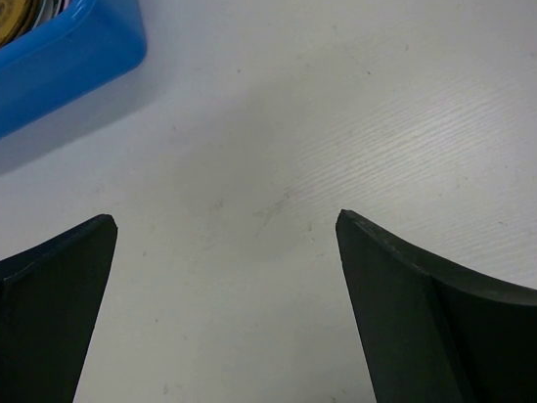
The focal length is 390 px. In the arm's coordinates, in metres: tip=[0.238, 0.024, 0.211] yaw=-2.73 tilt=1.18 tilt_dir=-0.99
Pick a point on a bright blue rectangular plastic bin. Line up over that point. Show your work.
Bright blue rectangular plastic bin: at (94, 41)
Going straight down, the gripper lands at: (319, 251)
Gap right in the image ~ -0.190 m
Gap up in the image ~ 0.201 m
Image right, in the arm's axes = (cos(yaw), sin(yaw)) = (cos(-2.73), sin(-2.73)) = (-0.916, -0.400)
Image up, in the arm's axes = (-sin(yaw), cos(yaw)) = (0.400, -0.916)
Move = gap right * image right + gap up * image up = -0.190 * (-0.916, -0.400) + 0.201 * (0.400, -0.916) = (0.254, -0.108) m
Goal = tip + move = (0.238, 0.024) + (0.254, -0.108) = (0.492, -0.084) m
Distance to move = sqrt(0.254**2 + (-0.108)**2) = 0.276 m
Lined up to begin with (within 0.02 m)? 0.276 >= 0.02, so no
